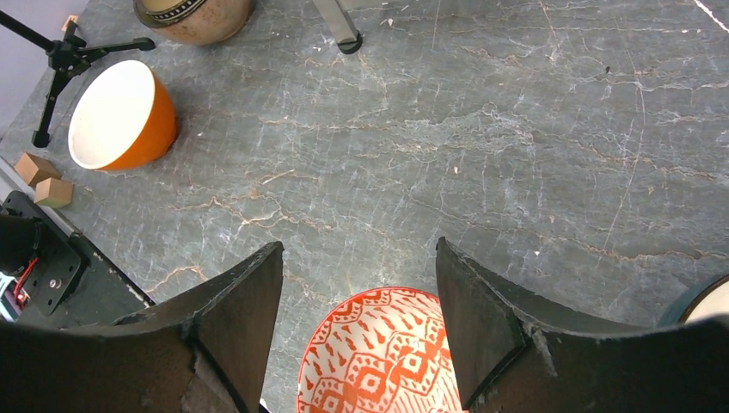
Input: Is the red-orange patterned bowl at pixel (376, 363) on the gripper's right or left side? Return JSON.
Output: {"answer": "right"}
